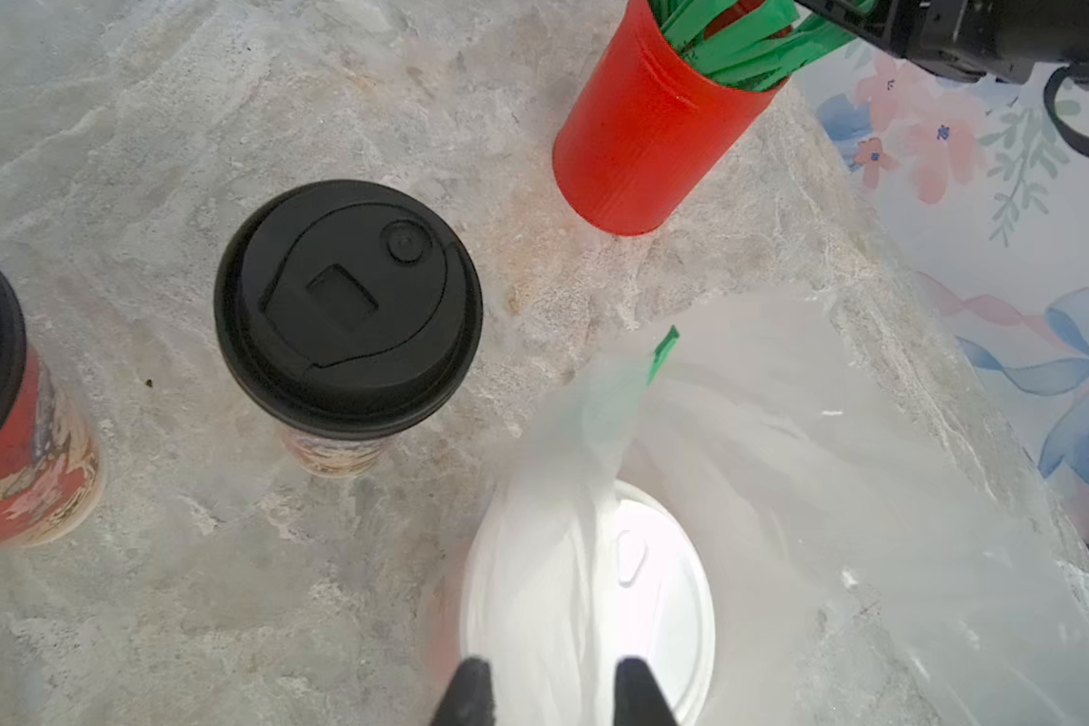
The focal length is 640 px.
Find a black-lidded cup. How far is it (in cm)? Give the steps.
Pixel: (345, 279)
Endpoints: (259, 209), (432, 413)
Span in pixels = sqrt((432 - 259)**2 + (413 - 209)**2) = 267 px
Physical span ~ 8.4 cm
Distance = focal length * physical span / span in pixels = 640 * 8.4 / 267 = 20.1 cm
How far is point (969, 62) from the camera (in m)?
0.27
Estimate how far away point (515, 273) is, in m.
0.44
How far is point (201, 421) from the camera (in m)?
0.34
